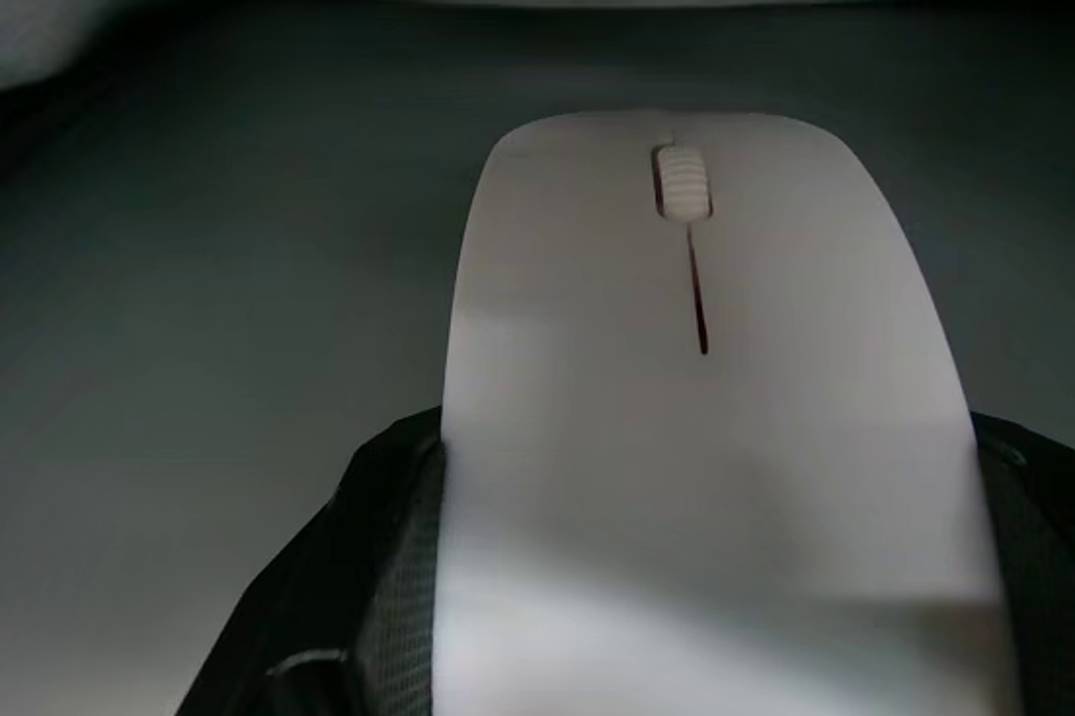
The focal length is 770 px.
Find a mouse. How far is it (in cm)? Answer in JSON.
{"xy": [716, 599], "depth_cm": 7.1}
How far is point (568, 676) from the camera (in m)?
0.07
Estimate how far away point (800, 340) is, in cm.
8.8
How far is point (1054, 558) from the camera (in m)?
0.07
